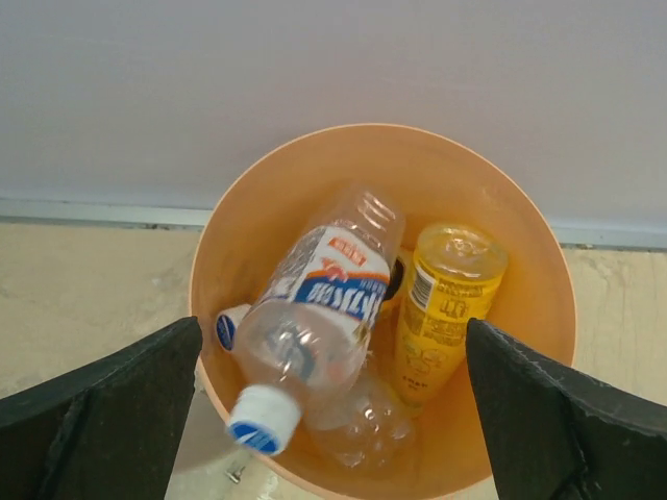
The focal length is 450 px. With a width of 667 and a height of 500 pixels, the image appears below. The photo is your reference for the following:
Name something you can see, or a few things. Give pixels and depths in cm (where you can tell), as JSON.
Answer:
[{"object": "orange bin", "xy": [471, 188], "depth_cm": 32.1}, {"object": "yellow bottle", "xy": [440, 313], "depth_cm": 32.6}, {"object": "clear bottle", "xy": [320, 302]}]

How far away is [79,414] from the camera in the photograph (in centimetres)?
8.3

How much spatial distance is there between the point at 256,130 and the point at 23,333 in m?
0.322

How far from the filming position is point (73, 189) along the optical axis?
515mm

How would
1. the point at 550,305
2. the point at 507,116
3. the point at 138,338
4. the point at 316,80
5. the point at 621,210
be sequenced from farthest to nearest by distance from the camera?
the point at 621,210 → the point at 138,338 → the point at 507,116 → the point at 316,80 → the point at 550,305

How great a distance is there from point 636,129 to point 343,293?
1.117 feet

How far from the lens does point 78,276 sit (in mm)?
500

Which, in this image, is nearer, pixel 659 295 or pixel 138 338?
pixel 138 338

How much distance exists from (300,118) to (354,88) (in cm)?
6.1

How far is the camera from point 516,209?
0.301 metres

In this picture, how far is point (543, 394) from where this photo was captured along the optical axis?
0.285 feet

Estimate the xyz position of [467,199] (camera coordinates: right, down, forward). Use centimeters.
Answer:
(10.0, -3.8, 33.0)

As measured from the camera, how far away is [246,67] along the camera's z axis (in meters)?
0.344

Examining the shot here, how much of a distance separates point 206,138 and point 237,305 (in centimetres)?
18.8

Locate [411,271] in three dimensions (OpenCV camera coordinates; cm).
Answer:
(6.1, 1.7, 34.5)

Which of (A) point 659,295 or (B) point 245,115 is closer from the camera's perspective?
(B) point 245,115

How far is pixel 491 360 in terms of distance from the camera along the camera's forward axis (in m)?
0.120

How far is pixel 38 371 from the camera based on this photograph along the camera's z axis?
45.9 centimetres
